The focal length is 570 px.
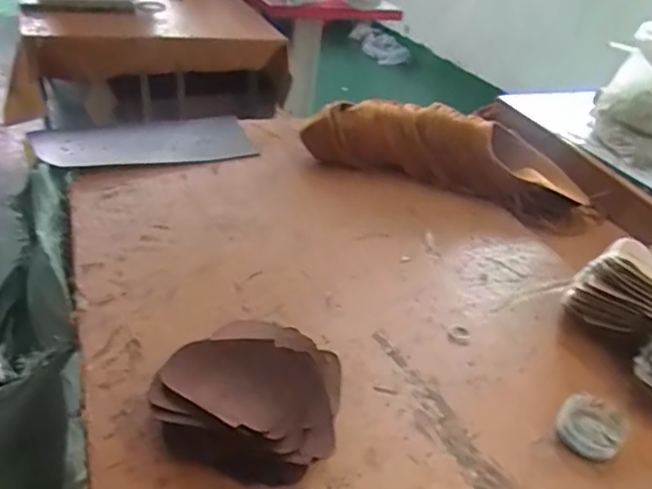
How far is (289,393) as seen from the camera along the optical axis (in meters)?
0.53

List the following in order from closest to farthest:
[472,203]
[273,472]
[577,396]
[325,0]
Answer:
[273,472]
[577,396]
[472,203]
[325,0]

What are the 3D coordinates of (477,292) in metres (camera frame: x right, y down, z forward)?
(0.207, 0.066, 0.775)

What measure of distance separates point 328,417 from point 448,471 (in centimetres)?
12.4

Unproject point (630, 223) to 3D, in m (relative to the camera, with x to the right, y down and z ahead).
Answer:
(0.545, -0.038, 1.014)

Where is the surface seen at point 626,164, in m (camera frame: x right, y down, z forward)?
(0.567, -0.151, 1.069)

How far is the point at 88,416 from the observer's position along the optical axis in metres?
0.54

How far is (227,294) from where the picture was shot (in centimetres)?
70.1

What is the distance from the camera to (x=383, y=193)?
3.166ft

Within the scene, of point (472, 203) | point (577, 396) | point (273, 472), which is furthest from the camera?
point (472, 203)

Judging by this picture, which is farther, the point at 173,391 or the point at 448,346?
the point at 448,346

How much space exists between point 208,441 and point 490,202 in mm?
668

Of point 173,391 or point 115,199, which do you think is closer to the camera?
point 173,391

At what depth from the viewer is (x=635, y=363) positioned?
64.7cm

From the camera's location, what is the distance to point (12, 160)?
2.18m

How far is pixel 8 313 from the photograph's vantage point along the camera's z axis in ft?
2.89

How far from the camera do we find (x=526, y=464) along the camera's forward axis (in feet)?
1.81

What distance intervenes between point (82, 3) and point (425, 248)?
1.30 m

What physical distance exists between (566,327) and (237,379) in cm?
44.1

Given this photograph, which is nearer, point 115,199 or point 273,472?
point 273,472

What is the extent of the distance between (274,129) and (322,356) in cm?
61.5

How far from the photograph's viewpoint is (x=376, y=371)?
62.8 cm

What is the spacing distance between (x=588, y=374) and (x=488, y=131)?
47.8cm
